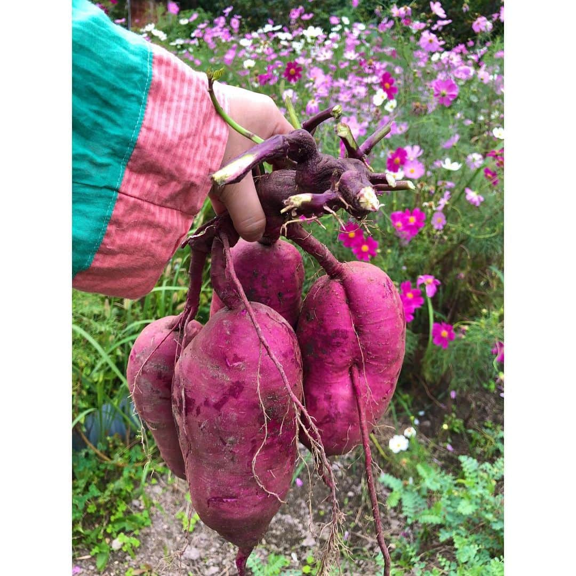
* **the purple sweet potato at (238, 420) long side (centimeters):** 16
* **the purple sweet potato at (238, 420) width estimate (centimeters):** 8
